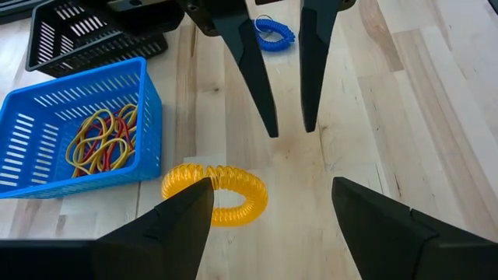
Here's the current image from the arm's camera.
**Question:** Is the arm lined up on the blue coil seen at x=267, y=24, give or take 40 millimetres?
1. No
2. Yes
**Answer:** 1.

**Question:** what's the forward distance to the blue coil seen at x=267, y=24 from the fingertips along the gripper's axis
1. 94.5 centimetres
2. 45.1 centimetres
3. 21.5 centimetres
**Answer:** 3.

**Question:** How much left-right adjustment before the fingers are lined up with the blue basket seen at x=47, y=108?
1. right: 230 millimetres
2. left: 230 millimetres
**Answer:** 2.

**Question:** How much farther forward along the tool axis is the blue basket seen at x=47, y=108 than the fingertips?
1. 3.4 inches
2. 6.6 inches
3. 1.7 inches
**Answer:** 2.

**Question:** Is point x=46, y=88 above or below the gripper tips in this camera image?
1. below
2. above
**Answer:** 2.

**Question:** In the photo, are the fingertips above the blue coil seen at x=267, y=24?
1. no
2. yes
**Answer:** 1.

